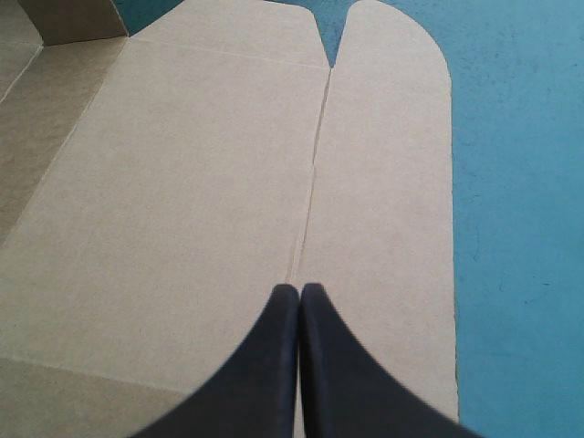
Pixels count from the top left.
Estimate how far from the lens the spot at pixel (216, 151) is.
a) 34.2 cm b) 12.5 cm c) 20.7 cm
a
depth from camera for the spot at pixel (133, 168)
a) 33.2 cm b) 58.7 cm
a
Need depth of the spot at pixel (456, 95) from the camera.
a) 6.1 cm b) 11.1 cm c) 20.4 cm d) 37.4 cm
d
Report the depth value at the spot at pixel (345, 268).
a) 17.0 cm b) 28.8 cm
b
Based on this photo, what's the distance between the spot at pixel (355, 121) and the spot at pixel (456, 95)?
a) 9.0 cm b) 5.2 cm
a
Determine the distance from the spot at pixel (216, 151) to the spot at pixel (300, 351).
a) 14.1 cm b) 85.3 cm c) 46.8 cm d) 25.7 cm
d
